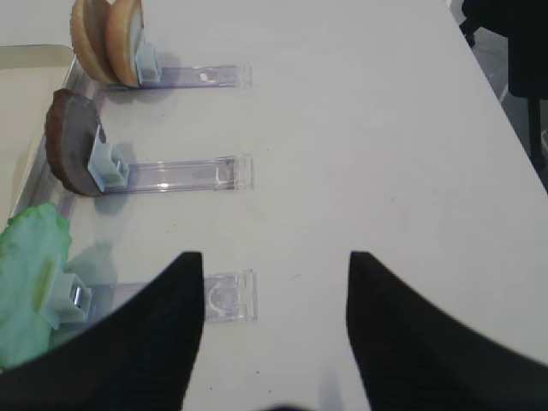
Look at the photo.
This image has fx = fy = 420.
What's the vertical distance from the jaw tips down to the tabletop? 20 centimeters
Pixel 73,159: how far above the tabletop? 6 centimeters
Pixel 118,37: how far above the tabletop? 8 centimeters
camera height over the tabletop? 31 centimeters
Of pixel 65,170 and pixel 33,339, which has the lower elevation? pixel 33,339
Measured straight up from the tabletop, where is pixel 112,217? 0 centimeters
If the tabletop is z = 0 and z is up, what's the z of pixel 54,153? 8 centimeters
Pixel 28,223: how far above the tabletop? 9 centimeters
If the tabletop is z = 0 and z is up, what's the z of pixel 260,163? 0 centimeters
